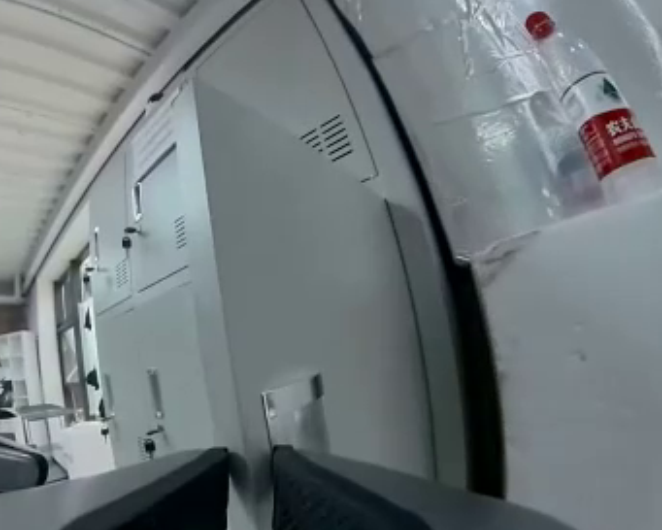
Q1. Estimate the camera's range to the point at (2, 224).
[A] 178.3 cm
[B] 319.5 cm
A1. [A] 178.3 cm

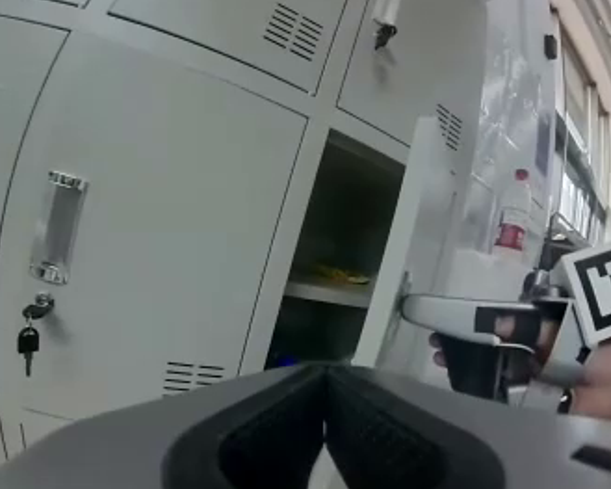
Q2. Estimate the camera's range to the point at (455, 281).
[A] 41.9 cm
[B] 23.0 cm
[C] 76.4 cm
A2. [A] 41.9 cm

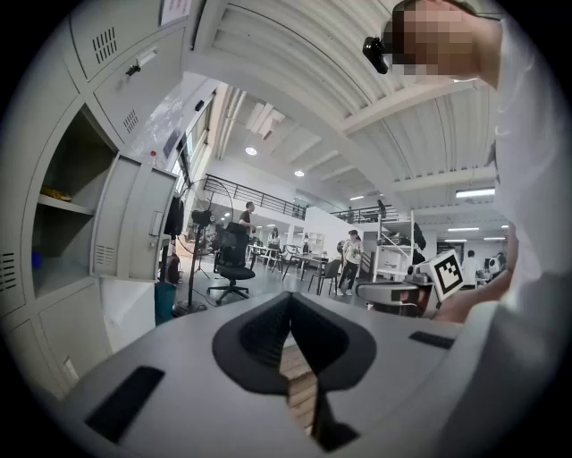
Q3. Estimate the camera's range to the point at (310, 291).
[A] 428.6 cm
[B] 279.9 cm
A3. [B] 279.9 cm

